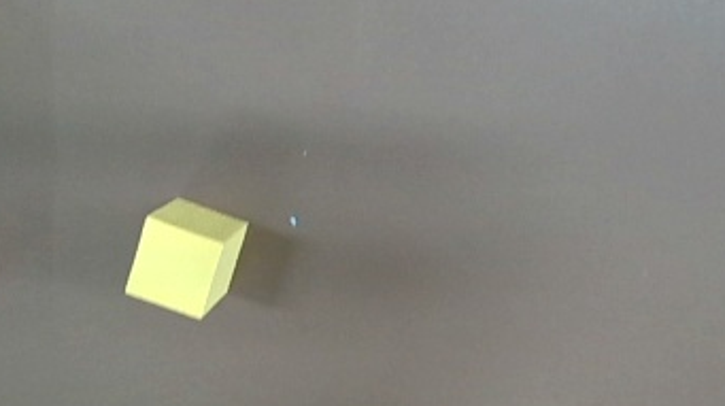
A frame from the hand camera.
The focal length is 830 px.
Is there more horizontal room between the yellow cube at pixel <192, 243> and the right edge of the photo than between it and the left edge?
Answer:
yes
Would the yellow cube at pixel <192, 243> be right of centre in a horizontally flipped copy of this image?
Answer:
yes
